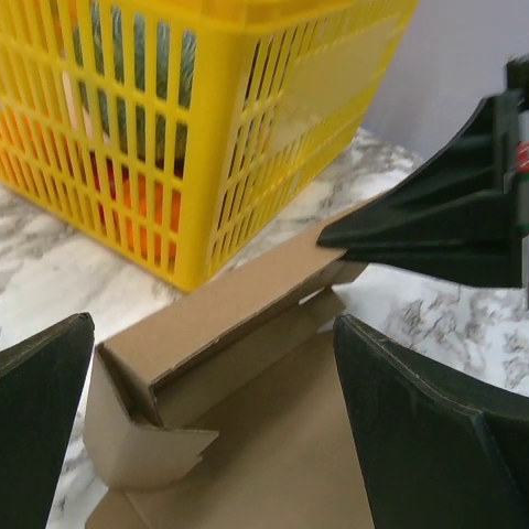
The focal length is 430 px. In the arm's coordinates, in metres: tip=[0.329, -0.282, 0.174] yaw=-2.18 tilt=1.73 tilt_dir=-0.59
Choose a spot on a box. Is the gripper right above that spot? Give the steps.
Box: at (216, 401)
Where the gripper would land: (197, 421)
Gap right in the image ≈ 0.017 m
Gap up in the image ≈ 0.065 m
Image right, in the arm's axes = (cos(yaw), sin(yaw)) = (cos(-2.18), sin(-2.18)) = (-0.572, -0.820)
Image up, in the arm's axes = (-sin(yaw), cos(yaw)) = (0.820, -0.572)
Move = gap right × image right + gap up × image up = 0.017 × (-0.572, -0.820) + 0.065 × (0.820, -0.572) = (0.044, -0.051) m
Target = tip + move = (0.329, -0.282) + (0.044, -0.051) = (0.373, -0.333) m
Distance to move = √(0.044² + (-0.051)²) = 0.067 m
Lined up (within 0.02 m)? 0.067 ≥ 0.02, so no
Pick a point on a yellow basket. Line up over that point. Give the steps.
Yellow basket: at (255, 88)
Where the gripper would land: (197, 421)
Gap right in the image ≈ 0.017 m
Gap up in the image ≈ 0.151 m
Image right, in the arm's axes = (cos(yaw), sin(yaw)) = (cos(-2.18), sin(-2.18)) = (-0.572, -0.820)
Image up, in the arm's axes = (-sin(yaw), cos(yaw)) = (0.820, -0.572)
Move = gap right × image right + gap up × image up = 0.017 × (-0.572, -0.820) + 0.151 × (0.820, -0.572) = (0.114, -0.100) m
Target = tip + move = (0.329, -0.282) + (0.114, -0.100) = (0.443, -0.382) m
Distance to move = √(0.114² + (-0.100)²) = 0.152 m
Lined up to begin with (within 0.02 m)? 0.152 ≥ 0.02, so no
